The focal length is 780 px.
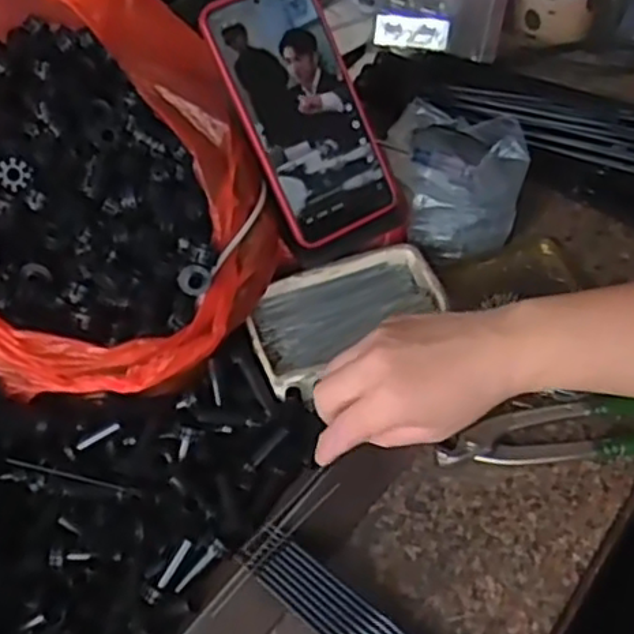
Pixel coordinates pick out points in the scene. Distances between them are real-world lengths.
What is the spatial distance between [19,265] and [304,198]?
0.591 ft

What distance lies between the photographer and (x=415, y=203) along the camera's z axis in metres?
0.55

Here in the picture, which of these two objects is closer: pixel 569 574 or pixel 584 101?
pixel 569 574

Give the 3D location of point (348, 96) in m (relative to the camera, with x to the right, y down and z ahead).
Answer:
(0.021, -0.146, 0.511)

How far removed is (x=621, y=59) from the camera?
72.4cm

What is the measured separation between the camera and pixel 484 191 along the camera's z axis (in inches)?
21.86

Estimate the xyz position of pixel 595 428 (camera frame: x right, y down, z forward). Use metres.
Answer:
(0.171, 0.069, 0.472)

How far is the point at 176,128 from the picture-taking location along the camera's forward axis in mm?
485

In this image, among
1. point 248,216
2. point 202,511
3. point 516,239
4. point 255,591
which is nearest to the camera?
point 255,591

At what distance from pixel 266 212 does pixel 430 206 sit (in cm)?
11.9

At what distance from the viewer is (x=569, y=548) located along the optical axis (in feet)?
1.41

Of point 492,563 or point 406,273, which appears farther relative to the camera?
point 406,273

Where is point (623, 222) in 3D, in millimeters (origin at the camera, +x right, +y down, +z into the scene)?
(234, -72, 583)

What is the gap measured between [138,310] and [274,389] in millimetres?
96

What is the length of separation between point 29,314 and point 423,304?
0.815ft

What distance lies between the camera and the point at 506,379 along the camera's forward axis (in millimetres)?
404

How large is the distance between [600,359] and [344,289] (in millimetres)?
197

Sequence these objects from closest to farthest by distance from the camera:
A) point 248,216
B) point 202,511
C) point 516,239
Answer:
point 202,511 < point 248,216 < point 516,239

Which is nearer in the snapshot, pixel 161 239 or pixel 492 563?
pixel 492 563

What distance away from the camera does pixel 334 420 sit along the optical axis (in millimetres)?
433

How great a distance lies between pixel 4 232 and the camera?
462 millimetres

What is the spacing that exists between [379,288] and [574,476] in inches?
7.09

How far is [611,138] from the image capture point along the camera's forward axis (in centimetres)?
58.0
